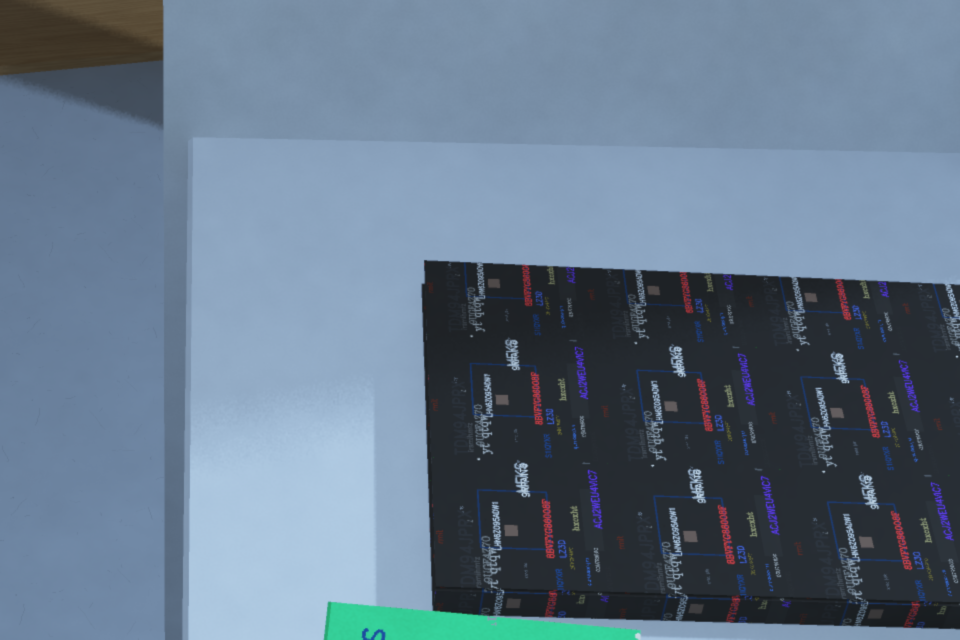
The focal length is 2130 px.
relative depth pixel <906, 286> wrt pixel <341, 636>: 383 mm.
3D distance between pixel <401, 545> and pixel <906, 286>: 237 mm.
depth reading for pixel <937, 491>: 753 mm.
pixel <140, 173> vs pixel <562, 275> closest: Pixel <562, 275>.
